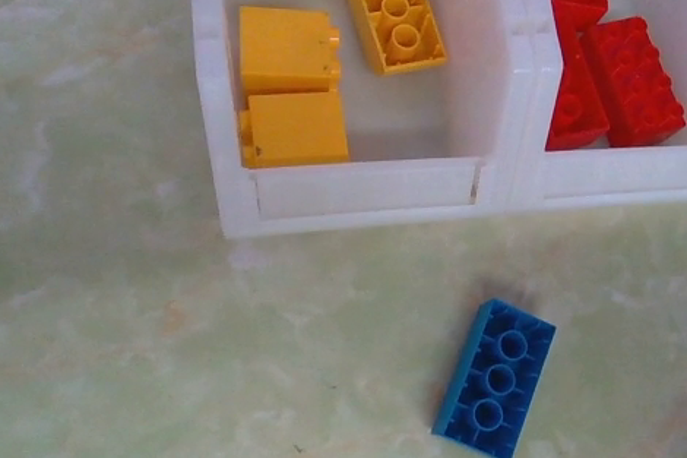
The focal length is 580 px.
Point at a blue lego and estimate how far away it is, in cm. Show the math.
Pixel: (484, 408)
Opposite edges: (471, 447), (522, 310)
Size in the image = sqrt((522 - 471)^2 + (447 - 310)^2) = 146 px
True size: about 6.4 cm
Depth = focal length * true size / size in the image = 580 * 6.4 / 146 = 25.4 cm
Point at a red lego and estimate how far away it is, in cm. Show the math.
Pixel: (643, 110)
Opposite edges: (599, 92), (665, 73)
Size in the image = sqrt((665 - 599)^2 + (92 - 73)^2) = 69 px
True size: about 3.5 cm
Depth = focal length * true size / size in the image = 580 * 3.5 / 69 = 29.4 cm
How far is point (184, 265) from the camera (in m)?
0.253
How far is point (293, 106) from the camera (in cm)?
23.9
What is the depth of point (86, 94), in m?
0.259
